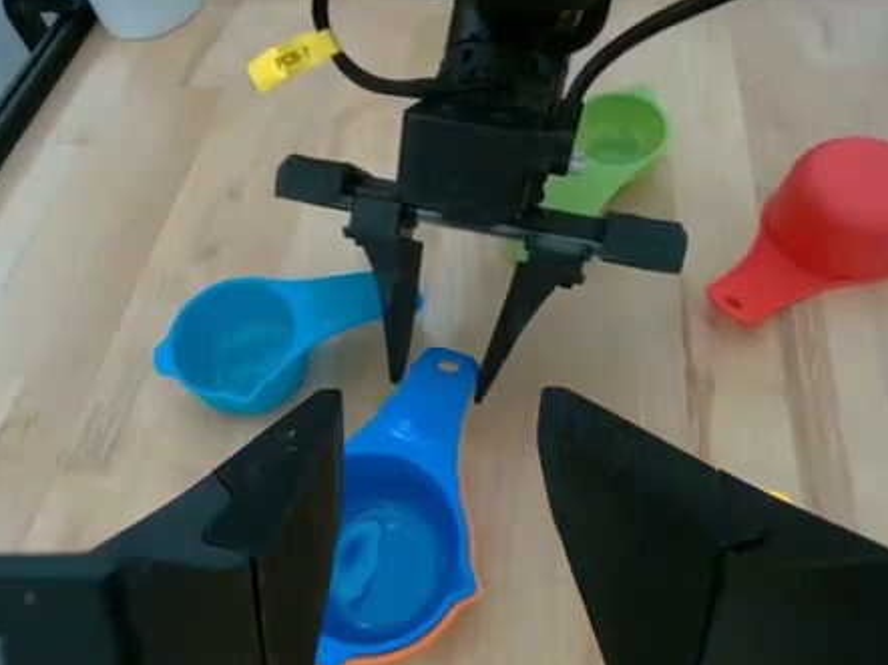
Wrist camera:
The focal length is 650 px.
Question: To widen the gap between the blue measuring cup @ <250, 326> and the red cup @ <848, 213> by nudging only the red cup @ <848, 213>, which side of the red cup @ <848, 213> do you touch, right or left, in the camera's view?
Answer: Left.

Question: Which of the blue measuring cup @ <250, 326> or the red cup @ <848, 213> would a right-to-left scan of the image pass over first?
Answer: The red cup.

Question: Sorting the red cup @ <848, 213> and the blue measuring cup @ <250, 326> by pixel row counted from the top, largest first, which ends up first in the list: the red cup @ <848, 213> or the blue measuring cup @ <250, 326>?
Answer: The blue measuring cup.

